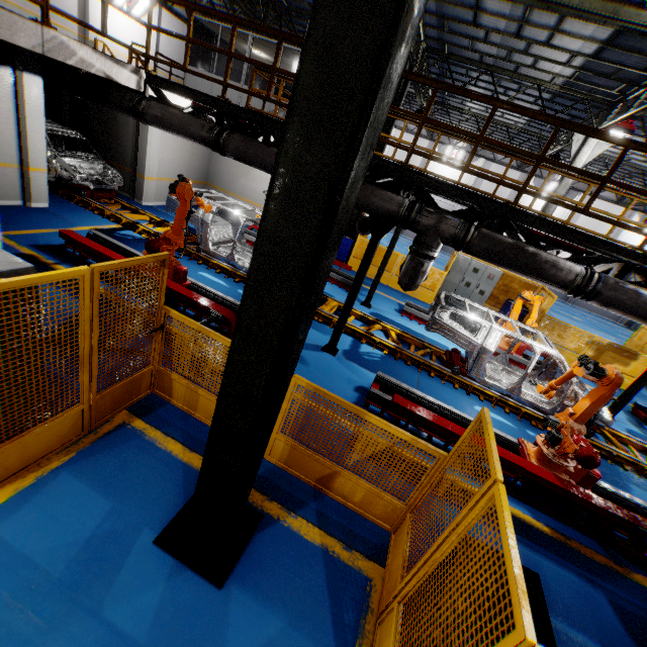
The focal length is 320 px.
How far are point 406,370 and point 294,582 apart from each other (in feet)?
18.3

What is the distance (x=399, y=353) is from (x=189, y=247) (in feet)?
22.7

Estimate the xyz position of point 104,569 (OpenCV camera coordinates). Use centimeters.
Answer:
(-202, 227, 298)

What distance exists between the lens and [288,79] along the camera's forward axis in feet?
31.7

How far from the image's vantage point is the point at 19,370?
293 cm

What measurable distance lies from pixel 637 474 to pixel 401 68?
10.1 metres

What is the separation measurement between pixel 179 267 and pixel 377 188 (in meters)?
4.57

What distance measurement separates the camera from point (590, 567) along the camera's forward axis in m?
4.79

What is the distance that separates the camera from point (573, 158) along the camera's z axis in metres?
13.1

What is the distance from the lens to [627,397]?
936 centimetres

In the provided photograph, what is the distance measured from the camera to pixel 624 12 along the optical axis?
635 cm

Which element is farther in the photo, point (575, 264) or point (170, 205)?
point (170, 205)

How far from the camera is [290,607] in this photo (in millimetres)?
3197

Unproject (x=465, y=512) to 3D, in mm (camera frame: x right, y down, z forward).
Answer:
(1147, 1522, 2611)

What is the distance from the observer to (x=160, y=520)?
3.48 meters

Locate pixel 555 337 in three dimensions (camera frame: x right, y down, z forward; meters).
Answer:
(9.15, 0.54, 12.76)

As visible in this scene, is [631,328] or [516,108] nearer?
[516,108]

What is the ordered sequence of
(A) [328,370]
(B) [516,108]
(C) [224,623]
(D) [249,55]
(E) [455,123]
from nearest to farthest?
(C) [224,623], (B) [516,108], (A) [328,370], (D) [249,55], (E) [455,123]

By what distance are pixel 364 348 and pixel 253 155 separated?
509 centimetres

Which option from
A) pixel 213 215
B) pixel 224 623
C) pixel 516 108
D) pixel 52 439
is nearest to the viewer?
pixel 224 623

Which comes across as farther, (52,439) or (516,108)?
(516,108)

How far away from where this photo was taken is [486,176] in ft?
18.1

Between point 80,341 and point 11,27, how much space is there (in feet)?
17.6
